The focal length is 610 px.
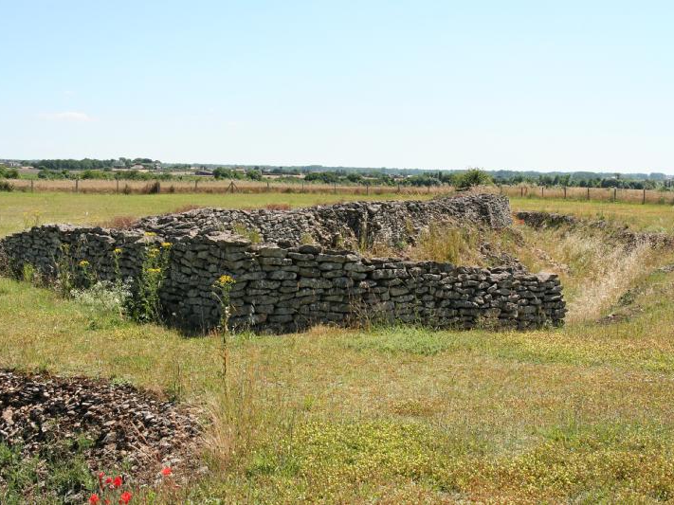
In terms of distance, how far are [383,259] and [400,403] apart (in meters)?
4.36

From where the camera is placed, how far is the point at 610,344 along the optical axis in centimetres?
995

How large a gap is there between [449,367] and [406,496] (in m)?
3.89

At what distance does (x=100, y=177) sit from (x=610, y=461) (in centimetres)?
7593

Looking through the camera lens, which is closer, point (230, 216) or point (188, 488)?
point (188, 488)

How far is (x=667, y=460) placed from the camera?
18.1ft

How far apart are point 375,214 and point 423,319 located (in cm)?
815

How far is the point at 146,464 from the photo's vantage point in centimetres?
612

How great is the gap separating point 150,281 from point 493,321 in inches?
249

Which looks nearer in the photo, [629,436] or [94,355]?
[629,436]

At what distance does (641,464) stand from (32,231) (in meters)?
14.4

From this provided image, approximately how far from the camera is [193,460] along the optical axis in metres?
5.91

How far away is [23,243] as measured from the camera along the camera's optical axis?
15.6m

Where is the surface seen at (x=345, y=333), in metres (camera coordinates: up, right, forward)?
(-1.39, 0.15, 10.54)

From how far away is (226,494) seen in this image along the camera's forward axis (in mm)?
5282

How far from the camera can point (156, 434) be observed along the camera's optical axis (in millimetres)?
6603

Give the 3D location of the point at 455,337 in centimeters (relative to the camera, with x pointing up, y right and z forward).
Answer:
(-145, 202, 1040)

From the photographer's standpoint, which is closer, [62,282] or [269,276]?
[269,276]

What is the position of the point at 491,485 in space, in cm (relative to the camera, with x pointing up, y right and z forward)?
(-200, 133, 525)

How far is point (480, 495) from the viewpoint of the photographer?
5.11 meters

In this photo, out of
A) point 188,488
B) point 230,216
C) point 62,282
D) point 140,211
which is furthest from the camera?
point 140,211

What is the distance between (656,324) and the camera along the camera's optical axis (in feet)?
37.8

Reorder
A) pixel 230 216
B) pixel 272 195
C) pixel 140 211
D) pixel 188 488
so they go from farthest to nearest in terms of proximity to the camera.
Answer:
pixel 272 195
pixel 140 211
pixel 230 216
pixel 188 488
